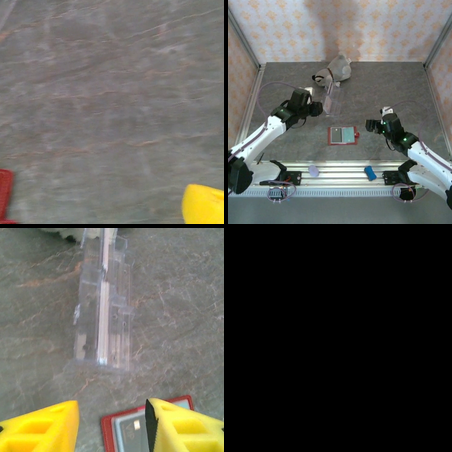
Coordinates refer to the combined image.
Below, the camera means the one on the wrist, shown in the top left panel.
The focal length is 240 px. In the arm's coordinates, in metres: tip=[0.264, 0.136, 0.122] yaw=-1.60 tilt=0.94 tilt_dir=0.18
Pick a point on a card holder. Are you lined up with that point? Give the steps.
Card holder: at (2, 184)
Where the gripper would land if it went straight down: (116, 210)
Error right in the image ≈ -0.098 m
Error up in the image ≈ 0.022 m
Image right, in the arm's axes = (cos(yaw), sin(yaw)) = (cos(-1.60), sin(-1.60)) = (-0.029, -1.000)
Image up, in the arm's axes = (-sin(yaw), cos(yaw)) = (1.000, -0.029)
Move = error right × image right + error up × image up = -0.098 × (-0.029, -1.000) + 0.022 × (1.000, -0.029) = (0.025, 0.097) m
Target = tip + move = (0.264, 0.136) + (0.025, 0.097) = (0.289, 0.233) m
Length of the move = √(0.025² + 0.097²) = 0.100 m
Lined up (within 0.02 m)? 0.100 ≥ 0.02, so no
